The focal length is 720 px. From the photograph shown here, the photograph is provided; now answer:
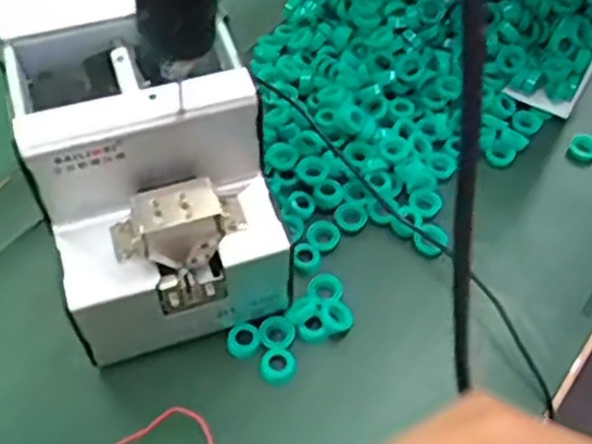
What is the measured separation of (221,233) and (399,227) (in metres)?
0.15

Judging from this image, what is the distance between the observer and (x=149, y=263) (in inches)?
15.59

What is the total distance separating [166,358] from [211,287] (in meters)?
0.08

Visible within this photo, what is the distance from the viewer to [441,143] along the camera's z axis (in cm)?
55.3

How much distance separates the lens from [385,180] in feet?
1.70

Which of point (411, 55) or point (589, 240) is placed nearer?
point (589, 240)

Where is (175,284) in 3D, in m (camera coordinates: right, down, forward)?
(-0.065, 0.034, 0.395)

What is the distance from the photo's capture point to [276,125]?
556 millimetres

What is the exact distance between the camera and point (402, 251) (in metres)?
0.50

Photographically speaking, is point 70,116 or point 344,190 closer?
point 70,116

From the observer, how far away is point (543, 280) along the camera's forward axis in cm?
48.2

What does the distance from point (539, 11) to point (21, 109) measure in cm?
40.1

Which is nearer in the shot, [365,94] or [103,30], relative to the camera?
[103,30]

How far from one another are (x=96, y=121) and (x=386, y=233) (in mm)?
217

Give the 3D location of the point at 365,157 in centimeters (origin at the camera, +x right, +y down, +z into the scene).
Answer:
(5.2, -4.8, 53.6)

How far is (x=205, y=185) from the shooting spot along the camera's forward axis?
402 millimetres

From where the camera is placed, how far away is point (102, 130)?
1.223 ft

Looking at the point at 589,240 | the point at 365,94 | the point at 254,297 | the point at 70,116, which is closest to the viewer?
the point at 70,116

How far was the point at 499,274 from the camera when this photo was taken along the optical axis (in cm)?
48.2

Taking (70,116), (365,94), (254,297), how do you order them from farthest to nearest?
(365,94) > (254,297) > (70,116)

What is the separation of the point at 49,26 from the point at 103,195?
0.10 m

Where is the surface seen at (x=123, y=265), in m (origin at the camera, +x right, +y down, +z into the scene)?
(-0.094, 0.024, 0.399)

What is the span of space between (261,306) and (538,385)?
177 mm
